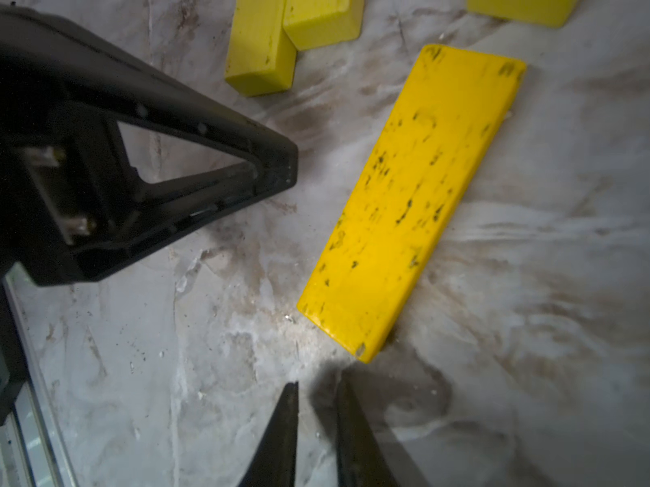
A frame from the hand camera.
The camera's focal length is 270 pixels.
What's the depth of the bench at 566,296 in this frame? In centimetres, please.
7.6 cm
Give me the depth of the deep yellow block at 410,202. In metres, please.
0.081 m
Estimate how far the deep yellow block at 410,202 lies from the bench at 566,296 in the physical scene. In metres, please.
0.048 m
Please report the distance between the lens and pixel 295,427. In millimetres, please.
77 mm
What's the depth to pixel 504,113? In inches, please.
3.0 in
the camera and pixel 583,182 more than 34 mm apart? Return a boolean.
true
